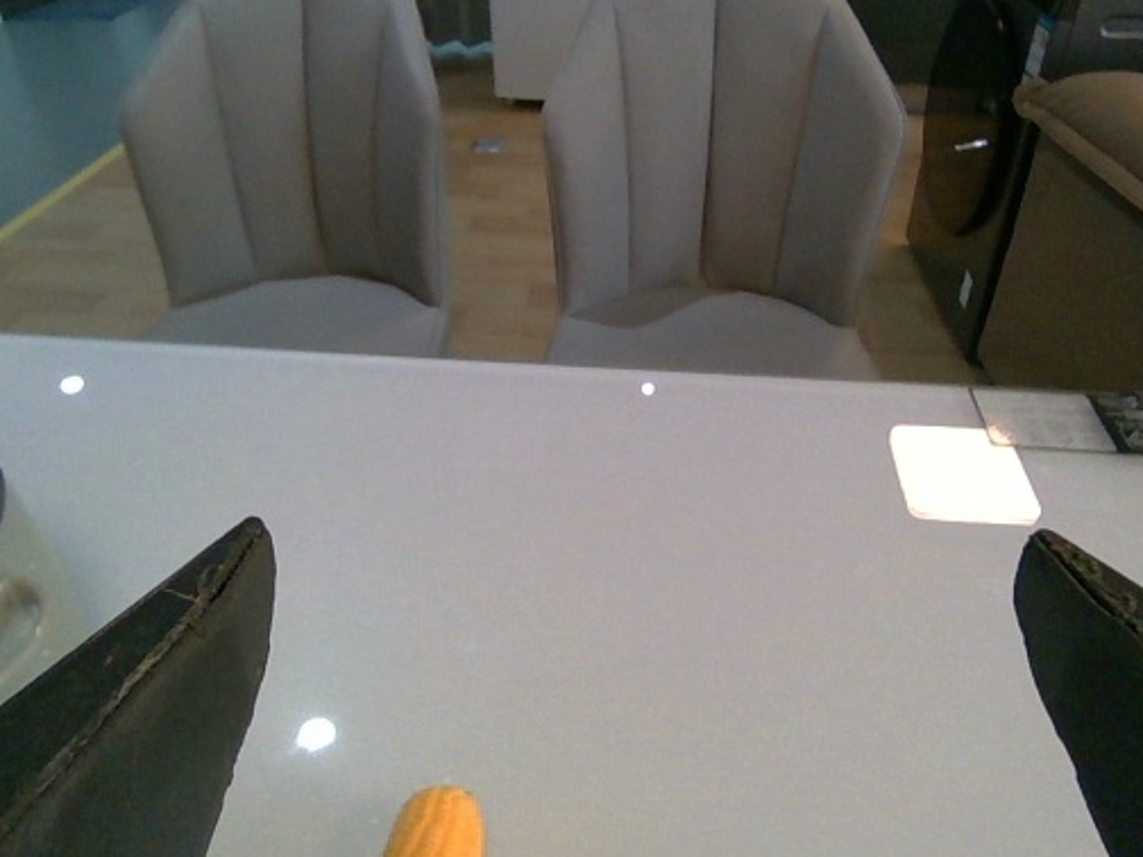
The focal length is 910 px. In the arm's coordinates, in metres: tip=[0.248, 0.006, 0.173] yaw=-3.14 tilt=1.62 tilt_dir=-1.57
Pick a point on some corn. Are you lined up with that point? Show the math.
Corn: pixel (434, 839)
Where the gripper would land if lowered straight down: below the image
Offset right in the image ≈ -0.072 m
Offset up in the image ≈ 0.161 m
Image right, in the arm's axes = (cos(yaw), sin(yaw)) = (cos(-3.14), sin(-3.14)) = (-1.000, -0.002)
Image up, in the arm's axes = (-sin(yaw), cos(yaw)) = (0.002, -1.000)
Move = offset right × image right + offset up × image up = -0.072 × (-1.000, -0.002) + 0.161 × (0.002, -1.000) = (0.072, -0.161) m
Goal = tip + move = (0.248, 0.006) + (0.072, -0.161) = (0.320, -0.155) m
Length of the move = √(0.072² + (-0.161)²) = 0.176 m
Lined up (within 0.02 m)? 0.176 ≥ 0.02, so no
